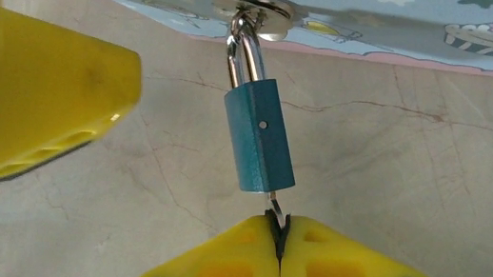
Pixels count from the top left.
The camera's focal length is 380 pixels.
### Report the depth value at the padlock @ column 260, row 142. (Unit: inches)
3.2 inches, roughly.

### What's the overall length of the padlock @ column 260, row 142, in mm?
close to 39 millimetres

